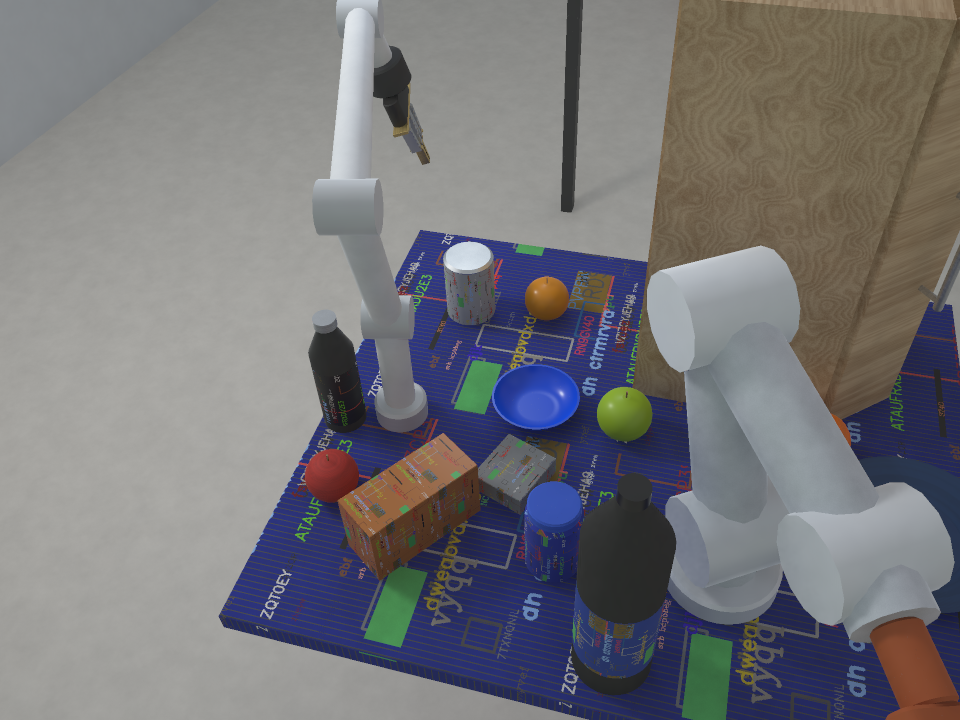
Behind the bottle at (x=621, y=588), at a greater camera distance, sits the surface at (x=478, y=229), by 2.1 metres.
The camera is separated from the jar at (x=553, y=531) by 1.0 metres.
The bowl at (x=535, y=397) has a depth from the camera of 1.3 metres.
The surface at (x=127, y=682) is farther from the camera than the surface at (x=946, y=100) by 1.0 metres.
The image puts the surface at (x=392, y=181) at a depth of 3.1 metres.
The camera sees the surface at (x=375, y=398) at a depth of 1.2 metres.
